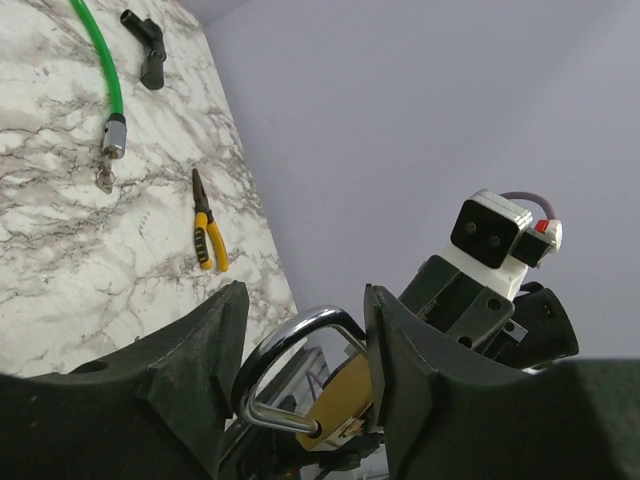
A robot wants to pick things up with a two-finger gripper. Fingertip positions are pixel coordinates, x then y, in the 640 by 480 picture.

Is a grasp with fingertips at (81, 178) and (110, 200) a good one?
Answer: No

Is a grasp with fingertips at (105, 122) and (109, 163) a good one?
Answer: No

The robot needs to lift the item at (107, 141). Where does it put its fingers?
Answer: [[81, 129], [131, 164]]

